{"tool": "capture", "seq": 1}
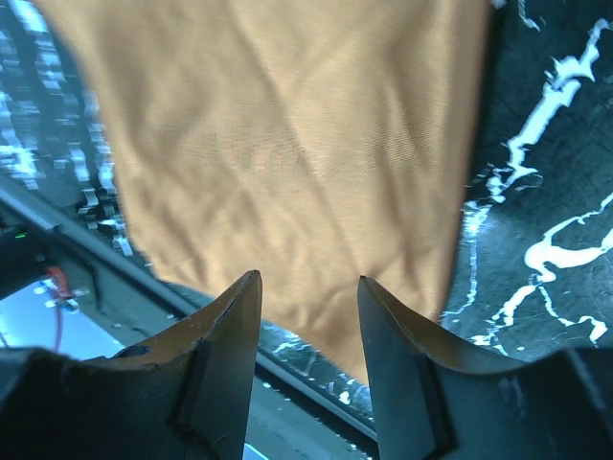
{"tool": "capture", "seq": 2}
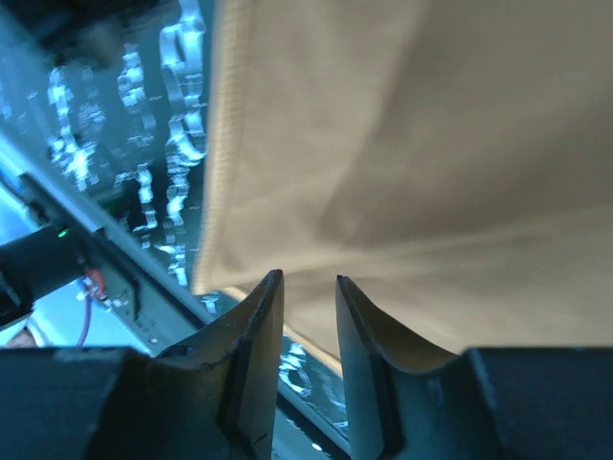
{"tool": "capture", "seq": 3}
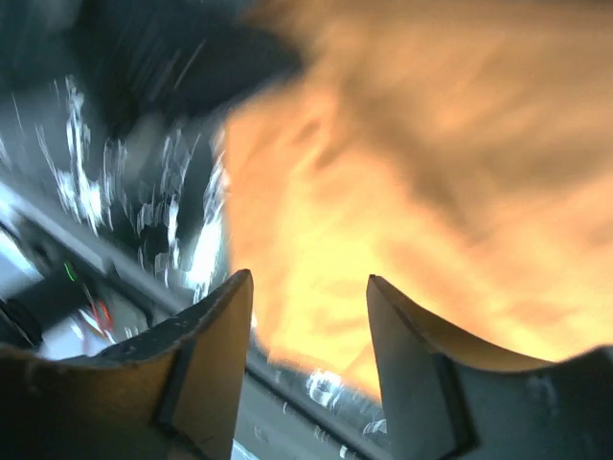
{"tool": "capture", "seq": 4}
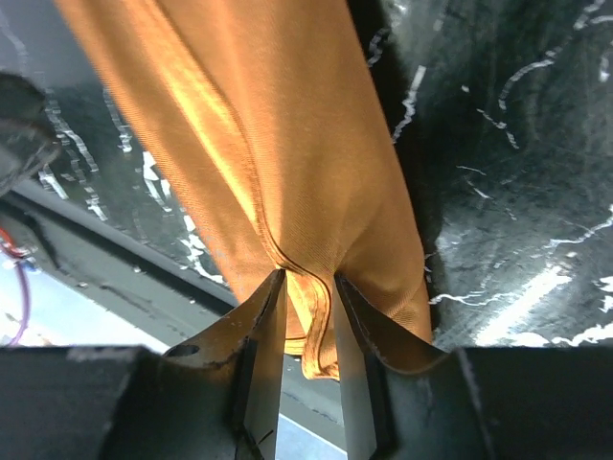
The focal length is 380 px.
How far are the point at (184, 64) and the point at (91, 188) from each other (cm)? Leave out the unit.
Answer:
14.4
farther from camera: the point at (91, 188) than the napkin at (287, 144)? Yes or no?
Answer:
Yes.
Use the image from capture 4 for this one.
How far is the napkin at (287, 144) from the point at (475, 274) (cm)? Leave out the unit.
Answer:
7.9
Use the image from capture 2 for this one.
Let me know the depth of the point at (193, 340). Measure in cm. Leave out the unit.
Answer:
8.3
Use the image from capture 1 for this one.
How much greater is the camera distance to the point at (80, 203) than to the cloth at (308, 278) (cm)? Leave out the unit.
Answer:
10.9
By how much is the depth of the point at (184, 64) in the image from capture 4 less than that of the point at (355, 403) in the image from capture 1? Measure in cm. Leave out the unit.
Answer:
15.5
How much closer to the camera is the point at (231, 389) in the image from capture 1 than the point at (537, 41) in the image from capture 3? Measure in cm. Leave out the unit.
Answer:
4.1
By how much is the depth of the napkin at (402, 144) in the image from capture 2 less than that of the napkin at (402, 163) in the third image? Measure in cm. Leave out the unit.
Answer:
4.5
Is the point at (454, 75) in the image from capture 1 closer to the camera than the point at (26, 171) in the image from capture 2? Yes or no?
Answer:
Yes.
